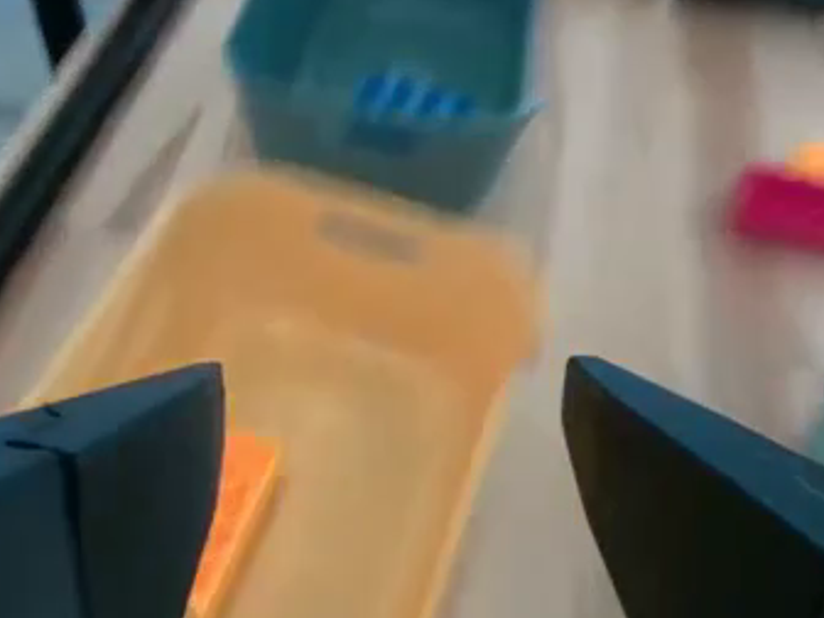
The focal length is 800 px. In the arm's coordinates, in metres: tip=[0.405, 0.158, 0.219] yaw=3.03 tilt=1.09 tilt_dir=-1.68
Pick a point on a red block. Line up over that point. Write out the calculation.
Red block: pixel (795, 212)
Going straight down, the gripper lands: below the image
Error right in the image ≈ 0.219 m
Error up in the image ≈ 0.217 m
Image right, in the arm's axes = (cos(yaw), sin(yaw)) = (cos(3.03), sin(3.03)) = (-0.994, 0.111)
Image up, in the arm's axes = (-sin(yaw), cos(yaw)) = (-0.111, -0.994)
Move = error right * image right + error up * image up = 0.219 * (-0.994, 0.111) + 0.217 * (-0.111, -0.994) = (-0.242, -0.191) m
Goal = tip + move = (0.405, 0.158) + (-0.242, -0.191) = (0.163, -0.033) m
Length of the move = sqrt((-0.242)^2 + (-0.191)^2) = 0.308 m
Lined up already (within 0.02 m)? 0.308 >= 0.02, so no
